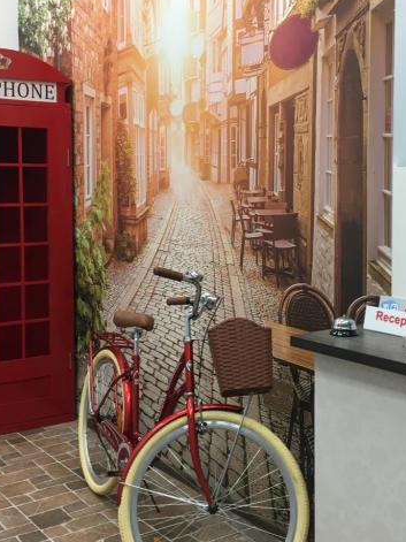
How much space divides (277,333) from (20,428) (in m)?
2.10

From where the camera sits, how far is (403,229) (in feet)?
8.01

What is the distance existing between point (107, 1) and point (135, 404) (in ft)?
7.54

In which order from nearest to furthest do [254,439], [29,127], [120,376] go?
[254,439]
[120,376]
[29,127]

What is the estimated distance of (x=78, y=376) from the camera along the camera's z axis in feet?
15.4

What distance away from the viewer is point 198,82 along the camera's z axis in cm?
349

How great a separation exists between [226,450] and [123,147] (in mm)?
1753

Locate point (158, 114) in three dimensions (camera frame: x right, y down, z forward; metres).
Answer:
(-0.23, -0.81, 3.77)

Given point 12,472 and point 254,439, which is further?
point 12,472

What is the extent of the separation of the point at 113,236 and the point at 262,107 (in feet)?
4.66

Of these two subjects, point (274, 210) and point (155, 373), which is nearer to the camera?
point (274, 210)

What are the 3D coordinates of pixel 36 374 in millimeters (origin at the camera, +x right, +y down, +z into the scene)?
(-1004, 620, 4484)

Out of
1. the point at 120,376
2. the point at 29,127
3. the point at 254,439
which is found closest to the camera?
the point at 254,439

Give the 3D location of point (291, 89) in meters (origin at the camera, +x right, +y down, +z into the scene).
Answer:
(0.36, -0.73, 2.95)

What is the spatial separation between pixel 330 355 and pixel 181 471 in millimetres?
1682

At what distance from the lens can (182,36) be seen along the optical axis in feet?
11.7

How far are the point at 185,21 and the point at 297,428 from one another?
1.97 meters

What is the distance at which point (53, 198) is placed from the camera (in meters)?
4.43

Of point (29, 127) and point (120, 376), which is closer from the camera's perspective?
point (120, 376)

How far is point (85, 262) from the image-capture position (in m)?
4.50

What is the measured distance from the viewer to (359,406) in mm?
2232

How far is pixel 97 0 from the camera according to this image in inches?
166

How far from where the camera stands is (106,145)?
4.23 m
